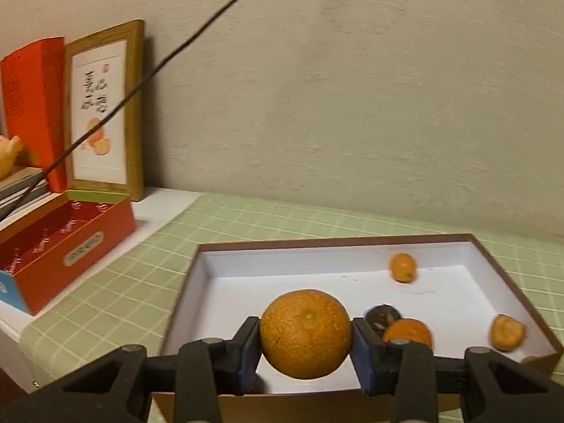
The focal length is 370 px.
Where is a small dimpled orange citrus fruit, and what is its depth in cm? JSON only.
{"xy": [306, 327], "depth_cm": 13.1}
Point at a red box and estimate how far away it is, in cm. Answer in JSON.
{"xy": [33, 72], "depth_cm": 58.5}
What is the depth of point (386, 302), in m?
0.379
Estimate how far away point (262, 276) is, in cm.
42.3
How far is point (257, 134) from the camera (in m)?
0.600
